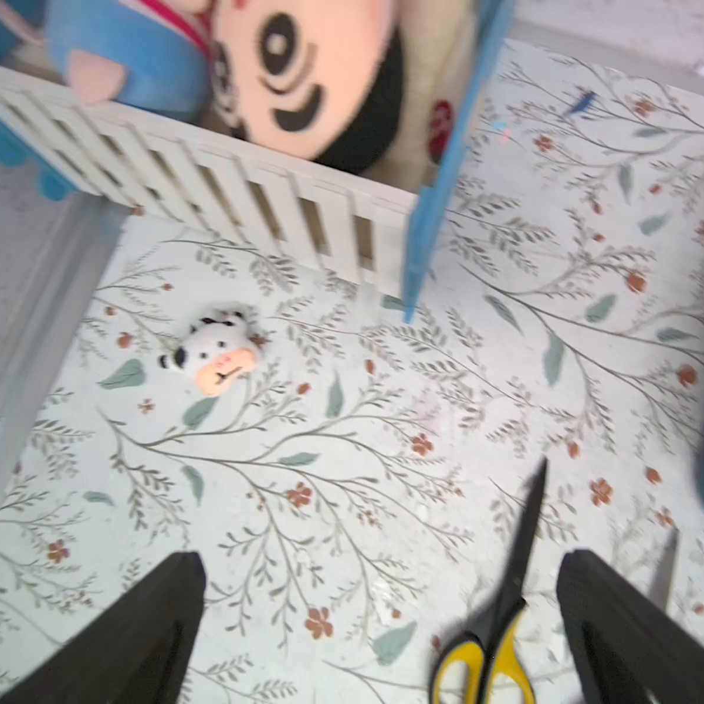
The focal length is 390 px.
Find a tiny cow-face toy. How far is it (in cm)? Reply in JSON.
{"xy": [217, 353], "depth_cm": 24.9}
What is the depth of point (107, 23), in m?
0.192
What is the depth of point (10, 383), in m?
0.276
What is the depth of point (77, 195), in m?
0.306
